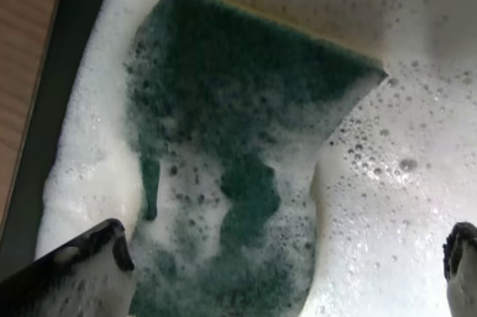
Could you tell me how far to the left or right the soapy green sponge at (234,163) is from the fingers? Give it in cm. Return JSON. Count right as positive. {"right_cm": -1.5}
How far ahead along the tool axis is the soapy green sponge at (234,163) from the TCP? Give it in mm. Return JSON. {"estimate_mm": 29}
